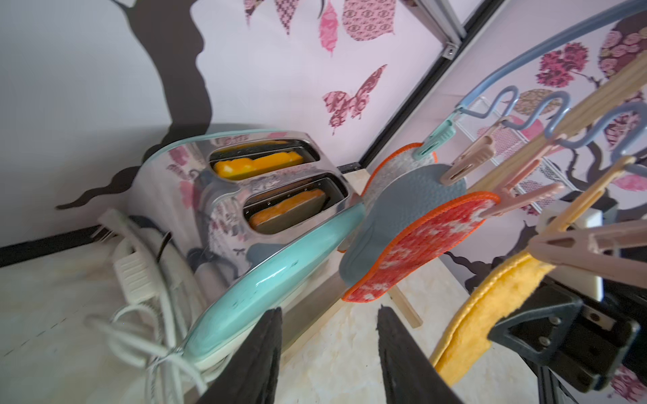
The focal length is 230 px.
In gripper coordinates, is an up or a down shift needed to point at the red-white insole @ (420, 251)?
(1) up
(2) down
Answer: 2
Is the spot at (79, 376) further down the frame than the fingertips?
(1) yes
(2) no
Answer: 1
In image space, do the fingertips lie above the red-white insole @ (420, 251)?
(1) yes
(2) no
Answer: 2
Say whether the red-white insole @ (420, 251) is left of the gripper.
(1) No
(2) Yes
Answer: 1
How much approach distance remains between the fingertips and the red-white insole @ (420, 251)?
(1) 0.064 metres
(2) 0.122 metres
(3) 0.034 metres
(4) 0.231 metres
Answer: 2
